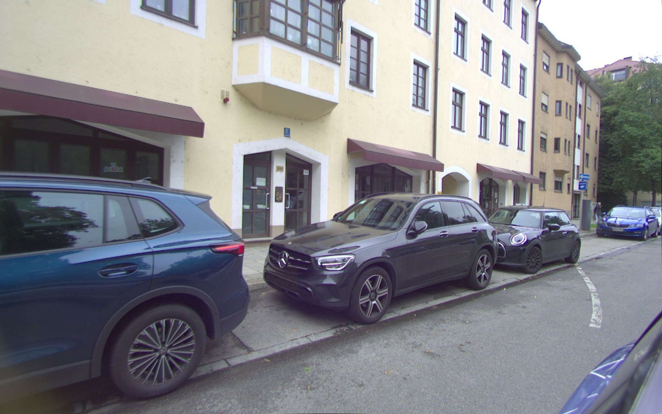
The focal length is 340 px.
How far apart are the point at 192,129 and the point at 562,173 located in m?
29.8

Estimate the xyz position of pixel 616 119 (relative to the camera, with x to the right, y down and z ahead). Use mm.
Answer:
(34875, -9635, 41136)

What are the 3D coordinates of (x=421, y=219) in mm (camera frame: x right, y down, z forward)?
(1358, 223, 4891)

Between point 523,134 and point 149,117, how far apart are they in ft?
75.0

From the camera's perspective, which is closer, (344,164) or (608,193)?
(344,164)

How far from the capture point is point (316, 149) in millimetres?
10456

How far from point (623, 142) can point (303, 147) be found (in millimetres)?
40747

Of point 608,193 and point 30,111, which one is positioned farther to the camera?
point 608,193

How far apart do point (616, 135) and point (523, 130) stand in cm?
2793

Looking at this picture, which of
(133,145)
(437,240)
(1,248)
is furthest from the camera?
(133,145)

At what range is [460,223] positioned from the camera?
578cm

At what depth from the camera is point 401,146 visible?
43.8 ft

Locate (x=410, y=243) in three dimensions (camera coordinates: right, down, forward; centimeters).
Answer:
(114, 53, 468)

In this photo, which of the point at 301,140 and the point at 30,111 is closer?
the point at 30,111

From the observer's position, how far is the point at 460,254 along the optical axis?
5490mm

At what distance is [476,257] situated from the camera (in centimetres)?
590

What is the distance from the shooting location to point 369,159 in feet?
36.4

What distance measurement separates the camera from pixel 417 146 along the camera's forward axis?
554 inches

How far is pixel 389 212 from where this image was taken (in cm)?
647

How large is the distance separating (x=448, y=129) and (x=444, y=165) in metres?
2.50

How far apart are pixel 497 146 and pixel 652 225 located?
7.49 metres

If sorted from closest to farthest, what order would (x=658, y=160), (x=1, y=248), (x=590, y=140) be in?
(x=1, y=248), (x=658, y=160), (x=590, y=140)

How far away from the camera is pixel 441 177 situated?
605 inches
